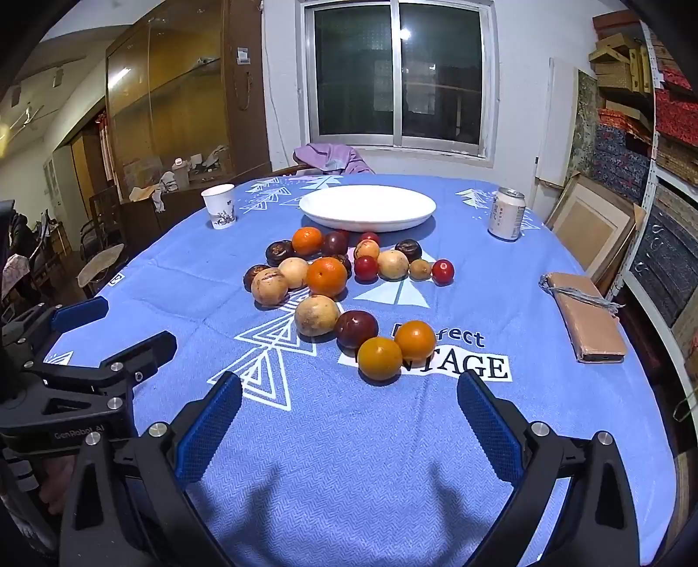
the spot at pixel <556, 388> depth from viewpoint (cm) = 19.8
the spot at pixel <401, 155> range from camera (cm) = 142.3
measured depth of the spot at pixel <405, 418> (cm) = 19.5
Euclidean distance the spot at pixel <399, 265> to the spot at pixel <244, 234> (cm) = 31.6
